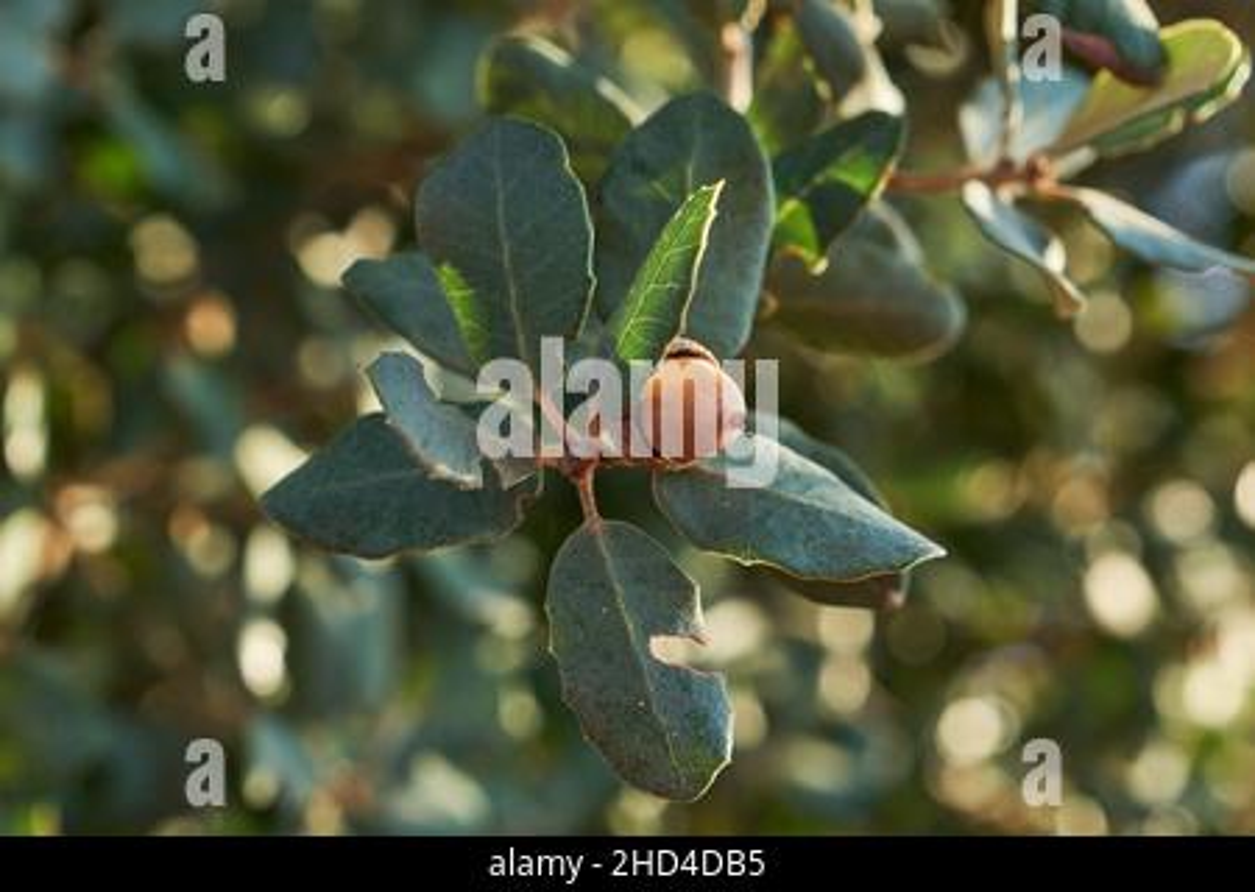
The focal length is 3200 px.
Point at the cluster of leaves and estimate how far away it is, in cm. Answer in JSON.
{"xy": [640, 308], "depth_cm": 37.3}
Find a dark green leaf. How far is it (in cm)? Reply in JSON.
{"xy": [787, 517], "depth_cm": 38.6}
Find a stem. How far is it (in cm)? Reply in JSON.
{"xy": [969, 174], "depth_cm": 46.0}
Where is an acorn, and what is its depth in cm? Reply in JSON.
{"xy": [690, 405], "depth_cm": 38.0}
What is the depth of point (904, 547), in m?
0.378
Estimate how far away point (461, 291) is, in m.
0.396
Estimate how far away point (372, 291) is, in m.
0.419
